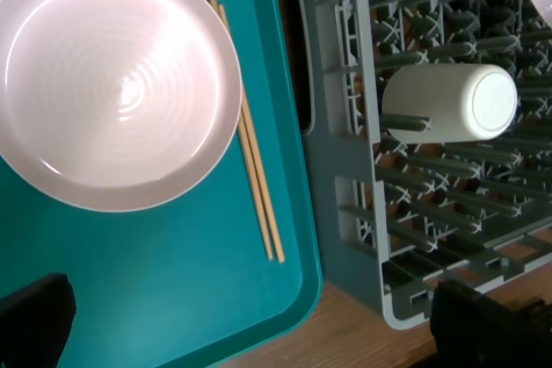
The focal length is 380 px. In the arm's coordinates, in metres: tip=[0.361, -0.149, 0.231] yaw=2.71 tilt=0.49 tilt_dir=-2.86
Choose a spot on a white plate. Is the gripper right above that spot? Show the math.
White plate: at (107, 72)
Going straight down, the gripper lands at: (148, 163)
Offset right in the image ~ -0.029 m
Offset up in the image ~ 0.072 m
Image right, in the arm's axes = (cos(yaw), sin(yaw)) = (cos(2.71), sin(2.71)) = (-0.908, 0.418)
Image up, in the arm's axes = (-sin(yaw), cos(yaw)) = (-0.418, -0.908)
Move = offset right * image right + offset up * image up = -0.029 * (-0.908, 0.418) + 0.072 * (-0.418, -0.908) = (-0.004, -0.077) m
New position = tip + move = (0.361, -0.149) + (-0.004, -0.077) = (0.357, -0.226) m
Distance to move = sqrt((-0.004)**2 + (-0.077)**2) = 0.077 m
Lined up (within 0.02 m)? 0.077 >= 0.02, so no
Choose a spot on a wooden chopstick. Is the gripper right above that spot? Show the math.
Wooden chopstick: at (248, 139)
Going straight down, the gripper lands at: (148, 163)
Offset right in the image ~ 0.088 m
Offset up in the image ~ 0.017 m
Image right, in the arm's axes = (cos(yaw), sin(yaw)) = (cos(2.71), sin(2.71)) = (-0.908, 0.418)
Image up, in the arm's axes = (-sin(yaw), cos(yaw)) = (-0.418, -0.908)
Move = offset right * image right + offset up * image up = 0.088 * (-0.908, 0.418) + 0.017 * (-0.418, -0.908) = (-0.087, 0.021) m
New position = tip + move = (0.361, -0.149) + (-0.087, 0.021) = (0.274, -0.128) m
Distance to move = sqrt((-0.087)**2 + 0.021**2) = 0.089 m
Lined up (within 0.02 m)? 0.089 >= 0.02, so no
